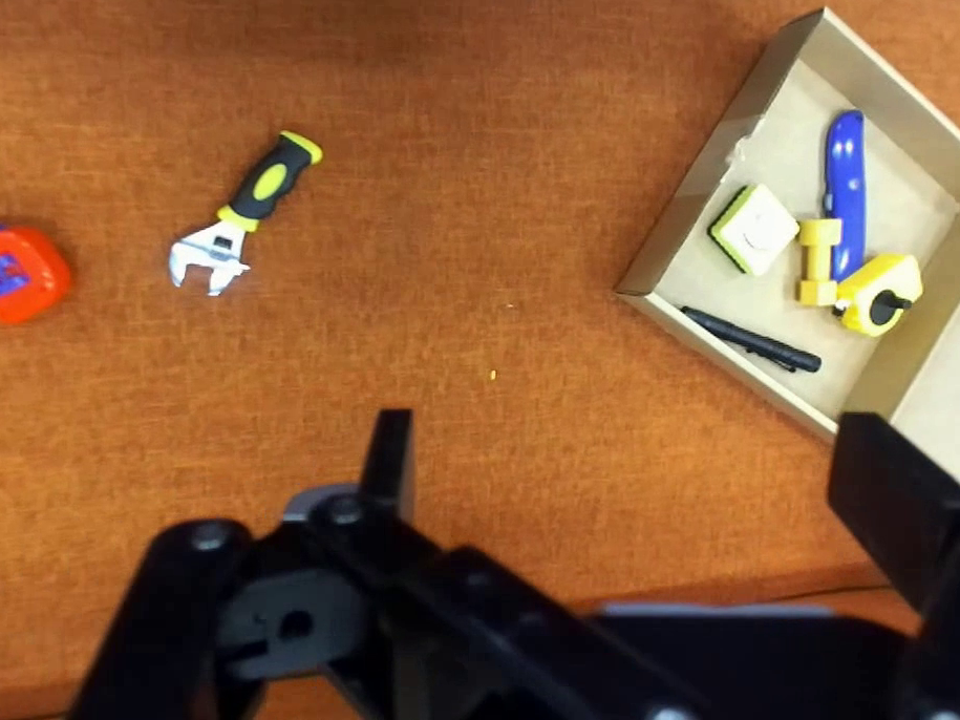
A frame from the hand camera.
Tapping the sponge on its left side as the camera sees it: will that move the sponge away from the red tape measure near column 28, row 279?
yes

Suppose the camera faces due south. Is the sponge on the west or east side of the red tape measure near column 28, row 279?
west

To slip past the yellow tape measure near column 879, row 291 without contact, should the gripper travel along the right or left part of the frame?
left

